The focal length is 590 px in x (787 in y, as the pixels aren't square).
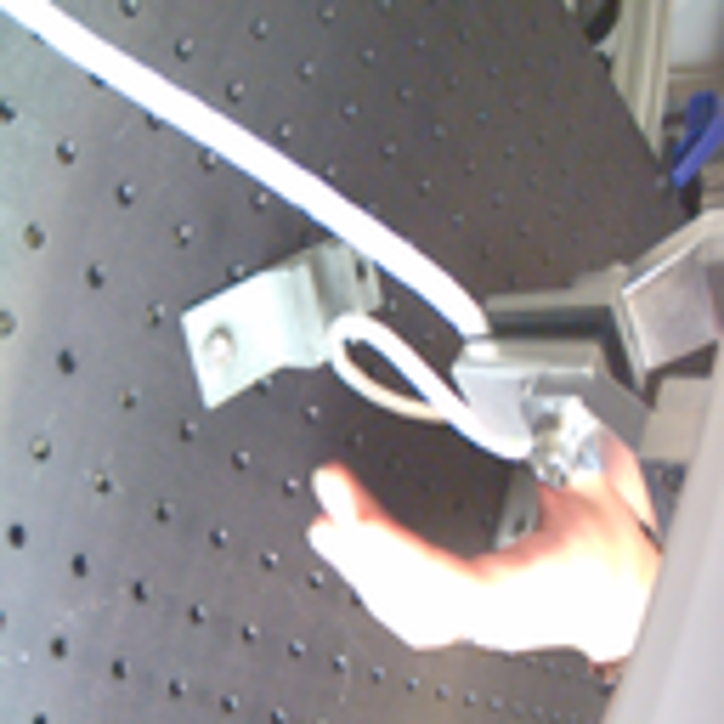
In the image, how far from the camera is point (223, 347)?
0.716 feet

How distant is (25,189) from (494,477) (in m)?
0.254

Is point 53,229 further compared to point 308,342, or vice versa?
point 308,342

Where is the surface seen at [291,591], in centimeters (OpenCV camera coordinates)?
(-2.8, 7.4, 24.5)

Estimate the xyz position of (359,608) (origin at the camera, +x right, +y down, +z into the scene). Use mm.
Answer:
(1, 86, 266)

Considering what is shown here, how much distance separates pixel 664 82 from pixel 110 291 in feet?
1.667

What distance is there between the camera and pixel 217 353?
21.8 centimetres

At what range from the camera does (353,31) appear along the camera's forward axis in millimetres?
257

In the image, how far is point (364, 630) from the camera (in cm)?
26.9

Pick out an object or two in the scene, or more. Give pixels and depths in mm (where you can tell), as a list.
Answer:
- black perforated board (172, 540): 214 mm
- fixture (279, 313): 227 mm
- white cable (285, 178)

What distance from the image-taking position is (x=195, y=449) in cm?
21.9

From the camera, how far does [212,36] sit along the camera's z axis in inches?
8.55

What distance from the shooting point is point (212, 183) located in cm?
22.0

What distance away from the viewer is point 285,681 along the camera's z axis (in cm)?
24.4

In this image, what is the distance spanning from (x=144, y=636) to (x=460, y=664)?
179 millimetres

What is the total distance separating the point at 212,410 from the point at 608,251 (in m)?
0.294

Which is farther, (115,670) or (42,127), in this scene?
(115,670)

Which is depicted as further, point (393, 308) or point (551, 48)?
point (551, 48)
